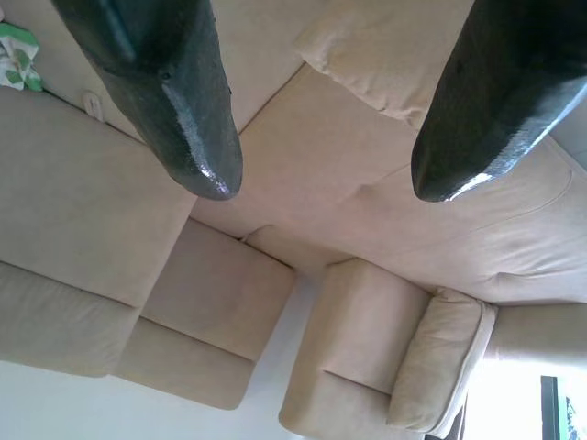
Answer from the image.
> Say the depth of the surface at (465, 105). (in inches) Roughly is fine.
3
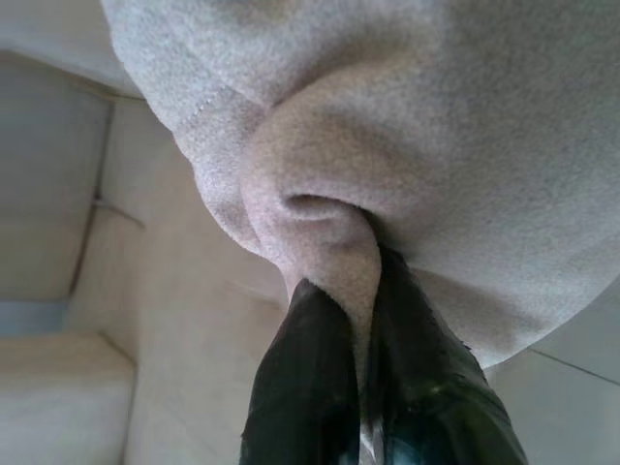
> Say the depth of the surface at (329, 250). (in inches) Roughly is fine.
3
